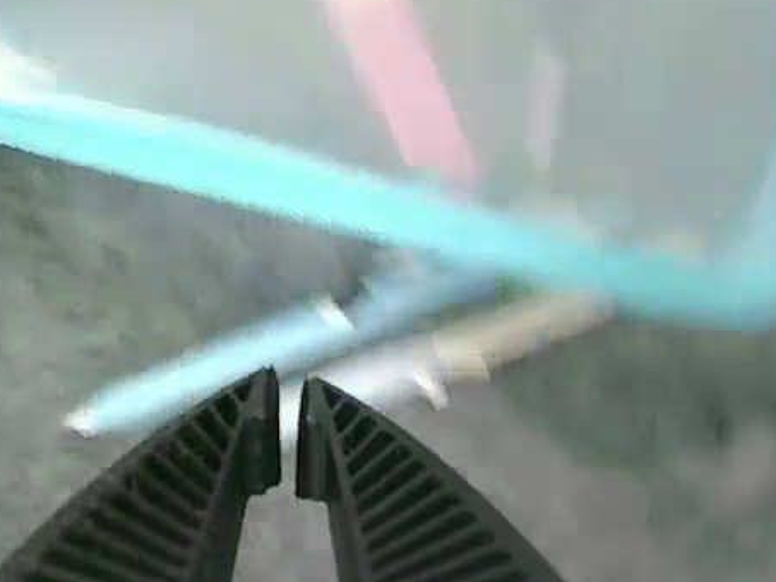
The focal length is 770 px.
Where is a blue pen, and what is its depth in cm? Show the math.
Location: (293, 339)
Opposite edges: (70, 428), (470, 270)
Size in pixels = sqrt((470 - 70)^2 + (428 - 270)^2) = 430 px
Real size ≈ 11.1 cm
Distance = focal length * real size / size in pixels = 770 * 11.1 / 430 = 19.9 cm
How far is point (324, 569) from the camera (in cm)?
21.1
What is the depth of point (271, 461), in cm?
12.3
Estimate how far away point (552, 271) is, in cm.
20.2
